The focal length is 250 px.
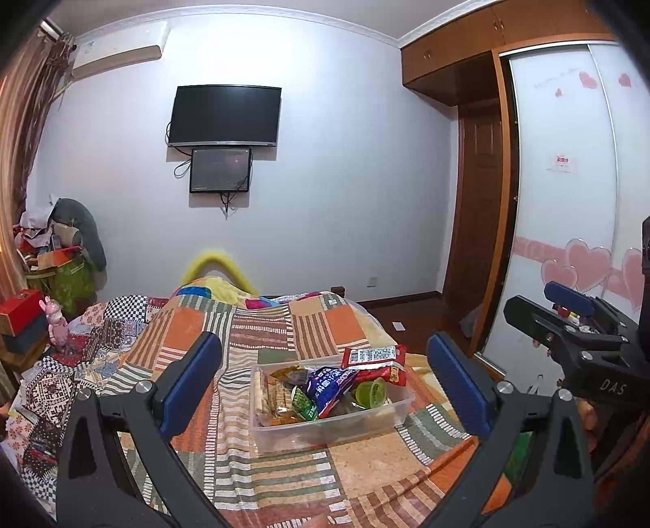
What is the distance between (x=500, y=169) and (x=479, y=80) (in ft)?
2.498

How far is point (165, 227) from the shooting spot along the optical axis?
1396 mm

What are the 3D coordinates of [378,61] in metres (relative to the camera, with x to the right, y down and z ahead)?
(0.453, -1.720, 1.581)

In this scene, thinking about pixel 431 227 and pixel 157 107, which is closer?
pixel 157 107

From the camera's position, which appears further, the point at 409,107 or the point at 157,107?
the point at 409,107

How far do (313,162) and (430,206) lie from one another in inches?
45.84

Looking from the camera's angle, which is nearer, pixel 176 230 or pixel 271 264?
pixel 176 230

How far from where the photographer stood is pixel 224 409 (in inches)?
14.80

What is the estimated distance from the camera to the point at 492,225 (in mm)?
1740

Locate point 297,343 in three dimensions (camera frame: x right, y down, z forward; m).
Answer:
(-0.086, 0.245, 0.734)

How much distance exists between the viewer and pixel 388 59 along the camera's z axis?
1.601m

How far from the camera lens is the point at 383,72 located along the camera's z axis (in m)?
1.624

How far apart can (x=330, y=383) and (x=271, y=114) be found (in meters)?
1.592

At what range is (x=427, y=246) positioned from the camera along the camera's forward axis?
2.237m

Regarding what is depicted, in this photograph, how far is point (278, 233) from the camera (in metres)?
1.698

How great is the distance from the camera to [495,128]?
1546 millimetres

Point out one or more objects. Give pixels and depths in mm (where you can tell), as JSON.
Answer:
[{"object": "wooden wardrobe", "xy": [479, 61]}, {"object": "clear snack box", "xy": [325, 427]}, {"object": "bed", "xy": [264, 325], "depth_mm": 766}]

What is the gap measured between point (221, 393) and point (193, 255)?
1.324m
